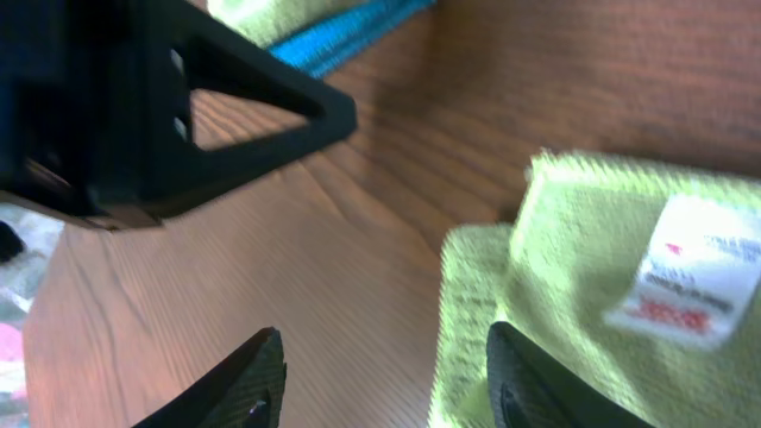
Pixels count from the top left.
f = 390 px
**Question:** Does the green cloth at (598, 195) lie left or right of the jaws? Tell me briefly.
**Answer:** I'd say right.

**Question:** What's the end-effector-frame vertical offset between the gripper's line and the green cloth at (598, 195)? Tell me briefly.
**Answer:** 3 centimeters up.

